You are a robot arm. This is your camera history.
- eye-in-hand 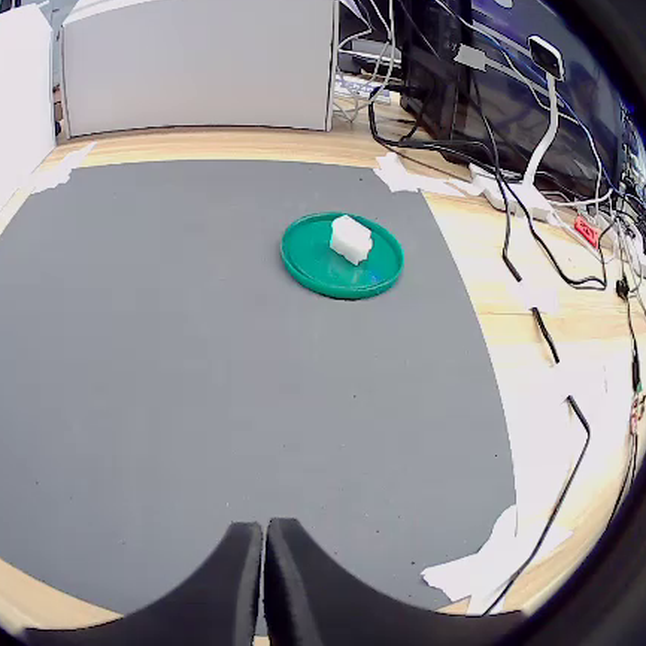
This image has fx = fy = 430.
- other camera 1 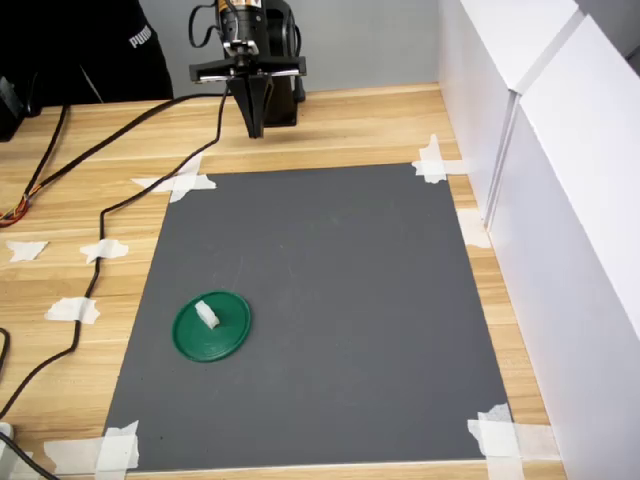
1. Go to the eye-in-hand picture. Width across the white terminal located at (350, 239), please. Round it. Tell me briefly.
3 cm wide.
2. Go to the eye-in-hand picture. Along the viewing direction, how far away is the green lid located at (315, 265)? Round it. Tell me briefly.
I'd estimate 28 cm.
